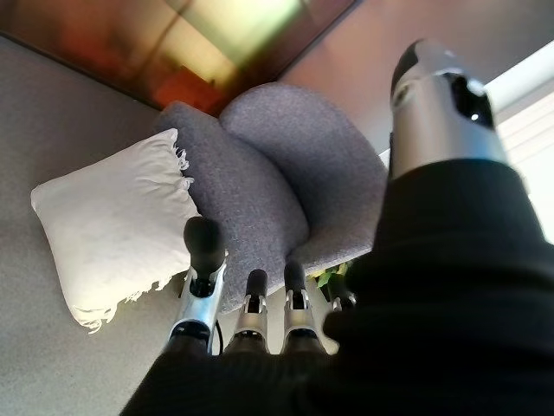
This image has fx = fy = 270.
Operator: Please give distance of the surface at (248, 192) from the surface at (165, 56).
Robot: 847 millimetres.
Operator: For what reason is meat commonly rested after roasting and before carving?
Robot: Resting allows the meat to retain more of its juices when it is carved.
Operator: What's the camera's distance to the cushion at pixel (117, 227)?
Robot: 603 millimetres.
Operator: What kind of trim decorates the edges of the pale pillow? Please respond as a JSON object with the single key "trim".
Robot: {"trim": "fringe"}
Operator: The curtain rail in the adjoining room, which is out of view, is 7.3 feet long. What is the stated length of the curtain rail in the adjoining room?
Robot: 7.3 feet
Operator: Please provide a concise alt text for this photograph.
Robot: Robotic hand near an upholstered chair and pillow
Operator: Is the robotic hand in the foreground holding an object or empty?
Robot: The robotic hand is empty.
